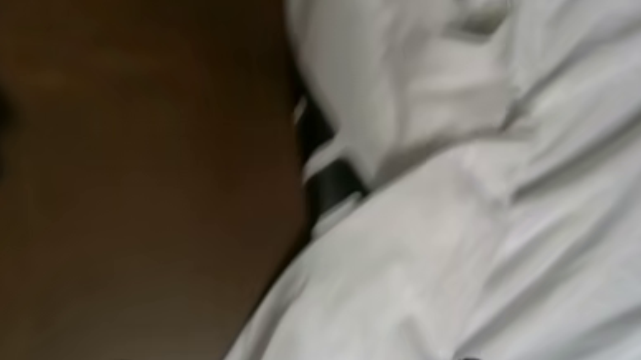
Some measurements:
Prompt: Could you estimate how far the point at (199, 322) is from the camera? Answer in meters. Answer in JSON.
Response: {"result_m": 0.272}

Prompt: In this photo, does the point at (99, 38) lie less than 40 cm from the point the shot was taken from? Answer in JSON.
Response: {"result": true}

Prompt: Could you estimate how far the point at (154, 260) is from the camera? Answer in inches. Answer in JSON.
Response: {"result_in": 10.7}

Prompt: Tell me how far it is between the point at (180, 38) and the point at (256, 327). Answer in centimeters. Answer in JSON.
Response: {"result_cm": 15.8}

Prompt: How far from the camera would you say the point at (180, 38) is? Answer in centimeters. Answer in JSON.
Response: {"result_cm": 28.5}

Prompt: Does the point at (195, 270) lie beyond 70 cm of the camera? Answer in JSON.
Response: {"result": false}

